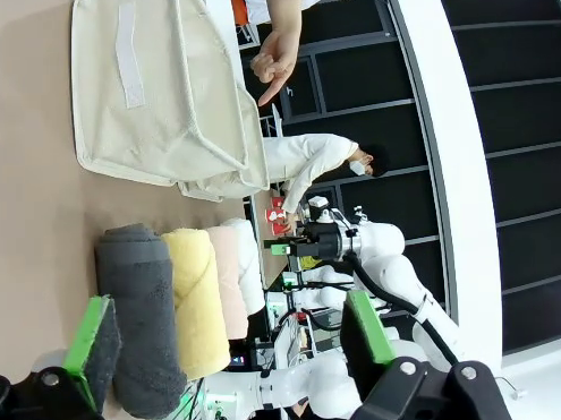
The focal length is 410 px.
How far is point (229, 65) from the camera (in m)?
0.681
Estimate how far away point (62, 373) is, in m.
0.100
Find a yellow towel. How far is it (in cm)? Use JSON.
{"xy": [203, 342], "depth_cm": 55.4}
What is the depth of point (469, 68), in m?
3.867
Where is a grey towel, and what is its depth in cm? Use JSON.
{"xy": [132, 256], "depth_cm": 39.7}
